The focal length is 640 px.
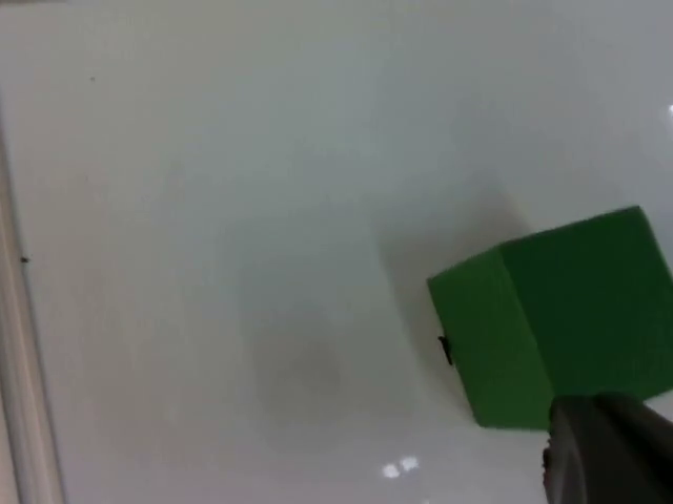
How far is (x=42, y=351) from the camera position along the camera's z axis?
0.600 ft

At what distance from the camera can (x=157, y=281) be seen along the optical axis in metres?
0.20

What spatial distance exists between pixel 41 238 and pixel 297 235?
7.6cm

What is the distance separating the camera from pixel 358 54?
0.23 metres

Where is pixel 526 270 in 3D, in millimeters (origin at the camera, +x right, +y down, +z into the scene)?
(47, 2, 166)

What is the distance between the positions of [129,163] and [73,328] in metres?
0.05

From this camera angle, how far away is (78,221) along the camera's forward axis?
0.637 ft

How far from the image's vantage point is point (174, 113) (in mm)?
210

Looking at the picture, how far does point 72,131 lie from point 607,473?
17.7 centimetres

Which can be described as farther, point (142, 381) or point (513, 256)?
point (142, 381)

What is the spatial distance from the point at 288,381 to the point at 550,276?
83 millimetres

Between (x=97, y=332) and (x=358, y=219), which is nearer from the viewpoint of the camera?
(x=97, y=332)

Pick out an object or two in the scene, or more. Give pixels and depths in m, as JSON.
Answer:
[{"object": "green cube", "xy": [558, 316], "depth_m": 0.164}]

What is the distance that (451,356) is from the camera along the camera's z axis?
21.0 centimetres

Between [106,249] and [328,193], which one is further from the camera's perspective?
[328,193]

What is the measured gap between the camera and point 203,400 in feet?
0.62

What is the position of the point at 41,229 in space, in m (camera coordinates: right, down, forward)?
(-0.088, -0.010, 0.191)

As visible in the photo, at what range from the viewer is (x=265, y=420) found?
19.3cm
